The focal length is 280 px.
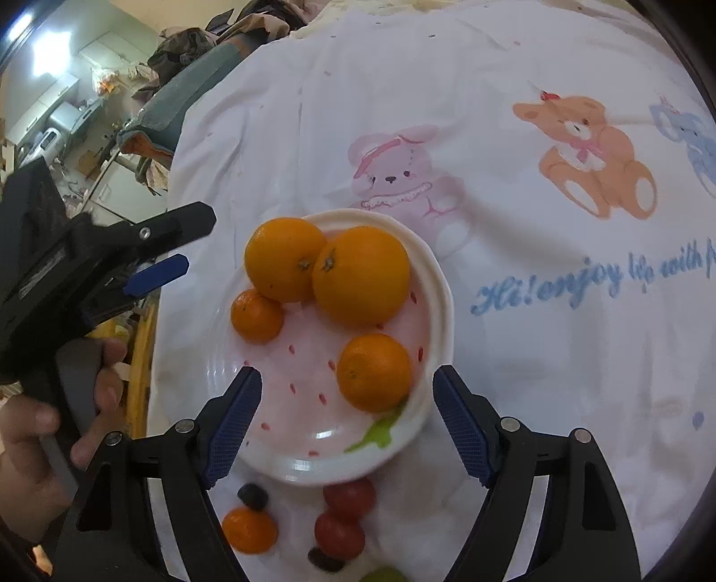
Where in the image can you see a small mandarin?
[249,531]

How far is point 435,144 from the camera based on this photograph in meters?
0.193

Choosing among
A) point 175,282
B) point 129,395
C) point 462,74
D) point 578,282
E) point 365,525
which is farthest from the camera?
point 129,395

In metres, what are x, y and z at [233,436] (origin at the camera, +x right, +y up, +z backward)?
(-0.040, -0.049, -0.083)

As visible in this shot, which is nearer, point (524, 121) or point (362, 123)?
point (524, 121)

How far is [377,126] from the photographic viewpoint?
0.238m

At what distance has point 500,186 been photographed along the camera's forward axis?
0.153 meters

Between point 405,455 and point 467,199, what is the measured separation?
0.167 m

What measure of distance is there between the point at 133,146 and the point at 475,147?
503 millimetres

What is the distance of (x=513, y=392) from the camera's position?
119mm

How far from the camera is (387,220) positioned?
178 mm

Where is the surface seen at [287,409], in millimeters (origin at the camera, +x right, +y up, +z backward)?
(-44, -82, -190)

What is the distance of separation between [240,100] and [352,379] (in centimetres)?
50.9

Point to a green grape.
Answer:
(380, 575)

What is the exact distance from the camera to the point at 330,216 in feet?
0.677

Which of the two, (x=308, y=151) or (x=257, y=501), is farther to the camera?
(x=308, y=151)

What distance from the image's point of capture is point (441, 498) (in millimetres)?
120

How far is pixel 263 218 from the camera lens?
0.264 m

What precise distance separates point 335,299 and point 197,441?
0.107 meters
